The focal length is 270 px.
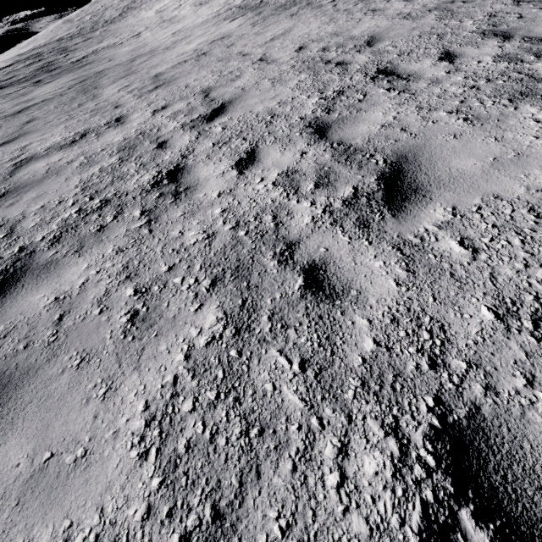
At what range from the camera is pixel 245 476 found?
131cm

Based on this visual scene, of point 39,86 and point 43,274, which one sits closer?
point 43,274

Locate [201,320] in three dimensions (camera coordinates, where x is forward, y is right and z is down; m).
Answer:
(1.99, -0.51, 0.36)

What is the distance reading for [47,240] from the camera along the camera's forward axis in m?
3.16

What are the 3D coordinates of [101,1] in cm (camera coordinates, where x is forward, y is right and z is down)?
(4416, -2767, -4395)

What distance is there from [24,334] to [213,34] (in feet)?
50.4

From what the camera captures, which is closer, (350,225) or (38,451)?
(38,451)

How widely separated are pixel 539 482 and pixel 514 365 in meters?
0.51

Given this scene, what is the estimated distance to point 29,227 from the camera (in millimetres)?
3467

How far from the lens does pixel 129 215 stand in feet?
10.6

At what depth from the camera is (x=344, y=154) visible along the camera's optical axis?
3.22 metres

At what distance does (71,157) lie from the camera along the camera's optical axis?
199 inches

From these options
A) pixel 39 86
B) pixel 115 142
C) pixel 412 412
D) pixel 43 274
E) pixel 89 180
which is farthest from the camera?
pixel 39 86

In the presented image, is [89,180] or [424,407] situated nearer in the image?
[424,407]

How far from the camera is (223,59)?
8.52 metres

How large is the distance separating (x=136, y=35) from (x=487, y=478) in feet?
94.9

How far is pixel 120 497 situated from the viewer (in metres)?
1.34

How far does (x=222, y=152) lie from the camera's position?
3988 millimetres

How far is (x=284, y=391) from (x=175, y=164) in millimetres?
3684

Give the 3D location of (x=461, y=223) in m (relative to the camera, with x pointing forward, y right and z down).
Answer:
(2.14, 1.50, -0.38)

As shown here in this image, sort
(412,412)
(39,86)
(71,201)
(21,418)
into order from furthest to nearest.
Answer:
1. (39,86)
2. (71,201)
3. (21,418)
4. (412,412)

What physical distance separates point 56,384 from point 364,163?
11.0 feet

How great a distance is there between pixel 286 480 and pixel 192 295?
4.58 ft
